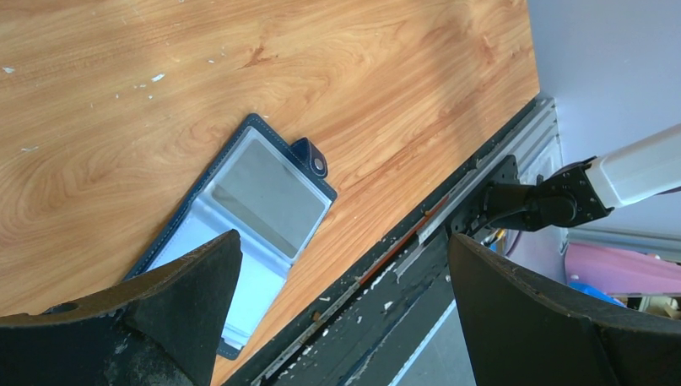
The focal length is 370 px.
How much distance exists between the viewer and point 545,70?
25.78 inches

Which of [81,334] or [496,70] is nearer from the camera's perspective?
[81,334]

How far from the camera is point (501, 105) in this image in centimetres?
53.6

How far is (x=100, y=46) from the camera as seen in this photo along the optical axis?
21.1cm

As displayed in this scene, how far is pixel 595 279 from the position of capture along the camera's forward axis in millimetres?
738

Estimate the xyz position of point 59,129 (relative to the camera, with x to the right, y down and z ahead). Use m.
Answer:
(-0.154, -0.035, 0.201)

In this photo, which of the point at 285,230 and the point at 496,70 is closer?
the point at 285,230

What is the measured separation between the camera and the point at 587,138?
0.672 meters

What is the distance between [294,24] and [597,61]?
56.1 centimetres

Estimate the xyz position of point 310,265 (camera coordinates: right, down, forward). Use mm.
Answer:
(-26, 64, 320)

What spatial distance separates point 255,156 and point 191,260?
169 mm

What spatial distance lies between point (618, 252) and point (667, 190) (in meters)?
0.442

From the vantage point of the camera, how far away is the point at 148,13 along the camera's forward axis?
226mm

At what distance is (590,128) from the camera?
25.98 inches

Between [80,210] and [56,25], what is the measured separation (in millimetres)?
100

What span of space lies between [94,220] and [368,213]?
227 mm

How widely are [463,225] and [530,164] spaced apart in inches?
9.37

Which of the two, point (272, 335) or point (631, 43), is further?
point (631, 43)

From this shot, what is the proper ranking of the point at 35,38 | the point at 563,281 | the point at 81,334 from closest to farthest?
the point at 81,334 < the point at 35,38 < the point at 563,281

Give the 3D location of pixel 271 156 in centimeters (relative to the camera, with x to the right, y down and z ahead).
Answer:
(-5.2, -2.7, 27.8)

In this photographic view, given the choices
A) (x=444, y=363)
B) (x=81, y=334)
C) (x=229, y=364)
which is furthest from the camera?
(x=444, y=363)

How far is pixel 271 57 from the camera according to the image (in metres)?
0.283
